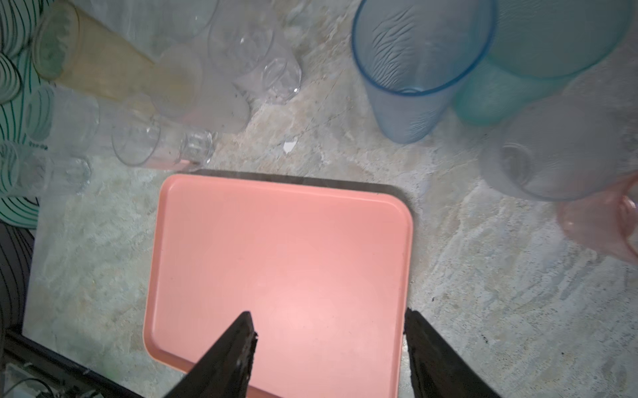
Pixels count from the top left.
- Work out how far left or right the salmon-pink tray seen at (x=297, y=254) is from the claw.
- Left 36 millimeters.
- Estimate depth: the salmon-pink tray.
- About 296 millimeters.
